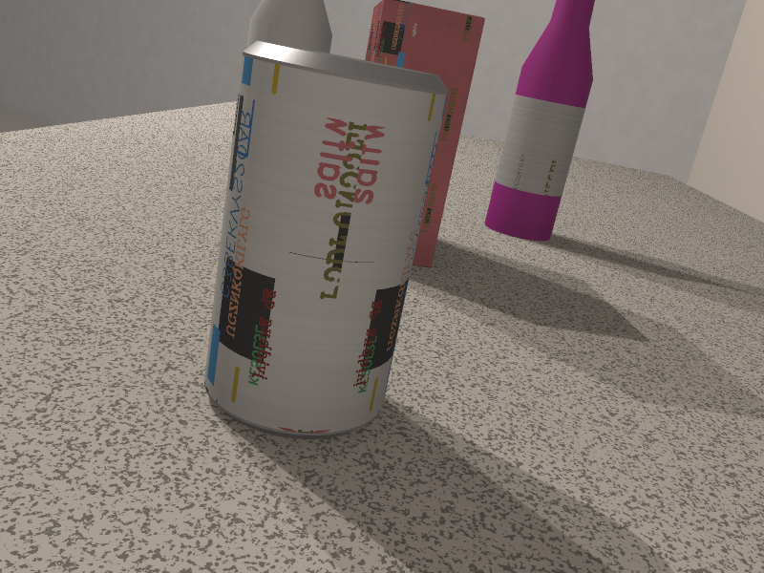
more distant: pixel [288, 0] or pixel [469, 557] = pixel [288, 0]
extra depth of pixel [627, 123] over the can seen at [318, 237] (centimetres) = 253.3
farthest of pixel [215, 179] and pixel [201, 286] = pixel [215, 179]
